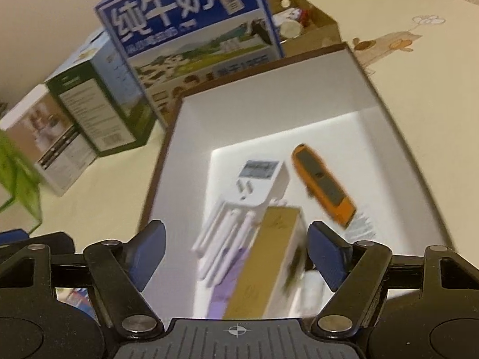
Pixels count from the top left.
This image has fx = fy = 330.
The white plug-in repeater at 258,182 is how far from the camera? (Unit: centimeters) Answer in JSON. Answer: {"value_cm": 40}
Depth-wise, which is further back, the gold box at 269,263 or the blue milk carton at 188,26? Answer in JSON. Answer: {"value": "blue milk carton"}
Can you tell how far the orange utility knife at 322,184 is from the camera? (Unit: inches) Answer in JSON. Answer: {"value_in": 15}
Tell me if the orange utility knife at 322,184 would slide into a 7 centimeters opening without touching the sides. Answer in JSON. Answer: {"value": true}
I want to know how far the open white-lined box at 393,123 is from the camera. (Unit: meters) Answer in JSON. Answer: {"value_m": 0.28}
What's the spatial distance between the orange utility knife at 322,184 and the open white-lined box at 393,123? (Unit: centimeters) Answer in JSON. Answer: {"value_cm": 13}
